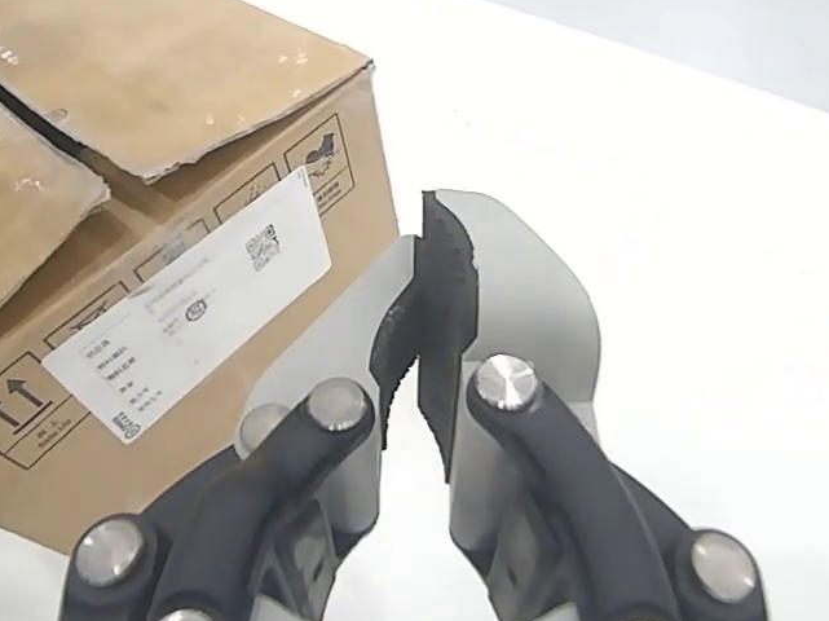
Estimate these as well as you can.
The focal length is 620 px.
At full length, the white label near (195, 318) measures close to 12.5 cm.
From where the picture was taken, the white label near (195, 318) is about 26.9 cm away.
